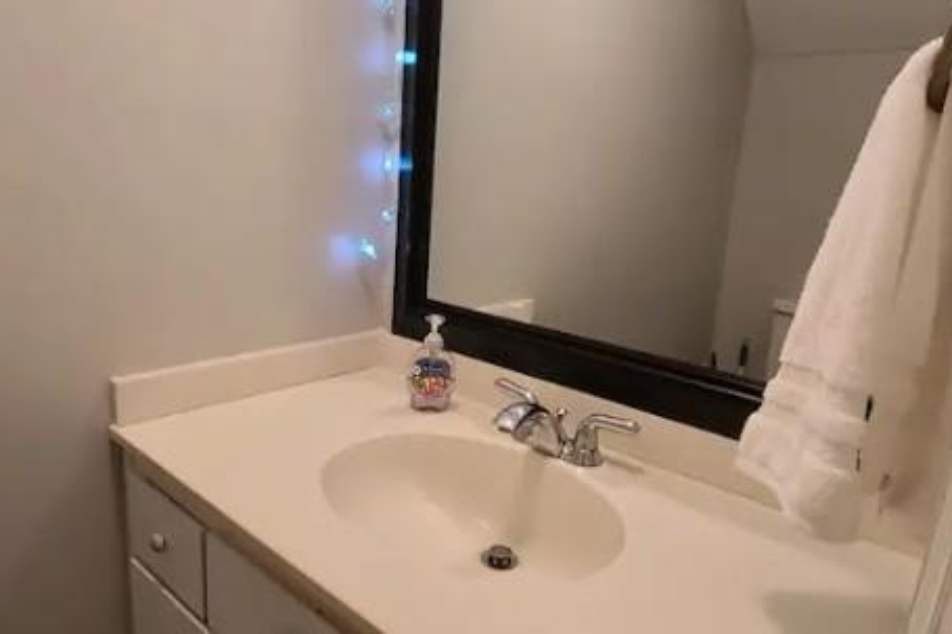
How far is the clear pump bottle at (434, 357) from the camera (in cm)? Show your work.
Edges: (432, 314), (432, 412)
Actual size ≈ 17.3 cm
Apparent size = 412 - 314 = 98 px
Focal length ≈ 670 px
Depth = focal length × actual size / apparent size = 670 × 17.3 / 98 = 118.3 cm
